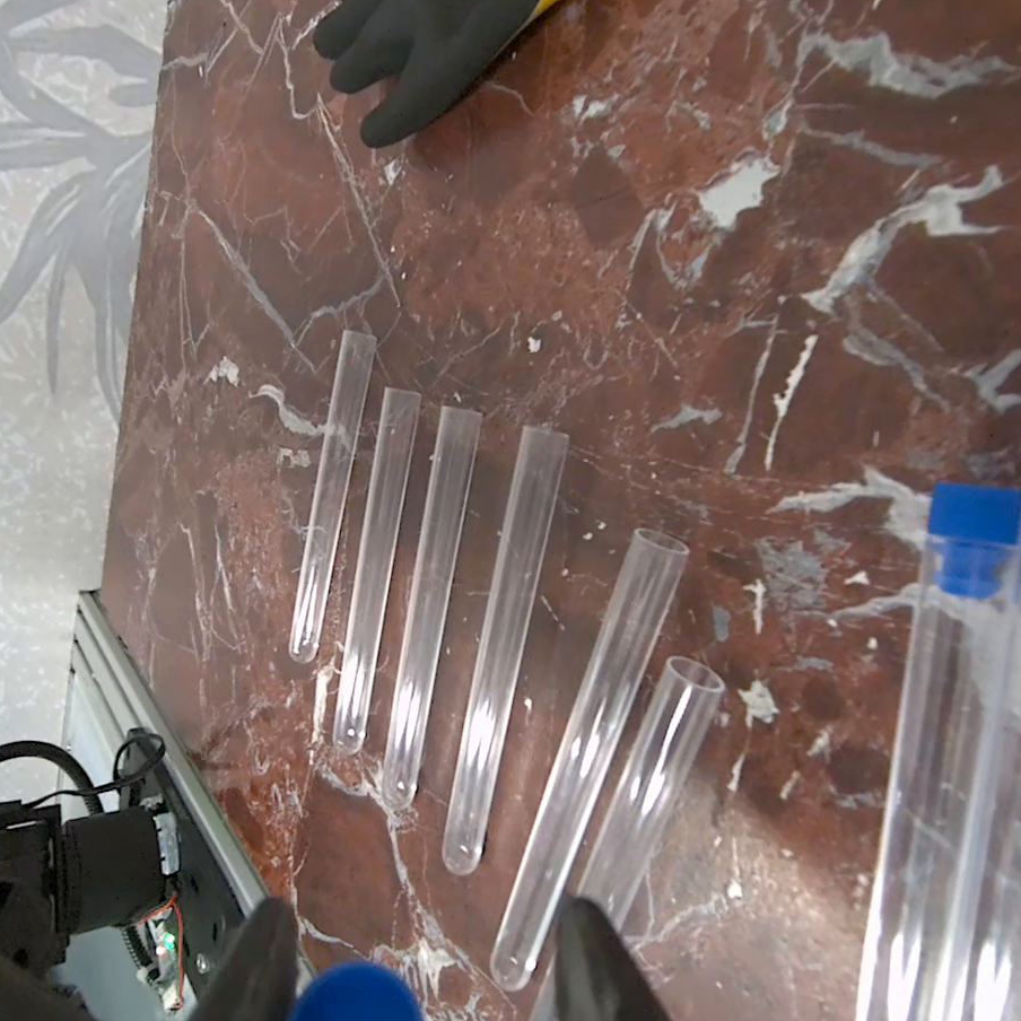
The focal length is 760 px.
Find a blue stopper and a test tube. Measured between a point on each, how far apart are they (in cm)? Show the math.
Blue stopper: at (976, 520), depth ~ 14.6 cm
Test tube: at (539, 468), depth ~ 24.7 cm
Difference across the image ~ 6.9 cm
Depth difference = 24.7 - 14.6 = 10.1 cm
Distance = sqrt(difference across the image**2 + depth difference**2) = sqrt(6.9**2 + 10.1**2) = 12.2 cm
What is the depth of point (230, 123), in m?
0.479
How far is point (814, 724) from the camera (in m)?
0.181
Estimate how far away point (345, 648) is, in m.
0.348
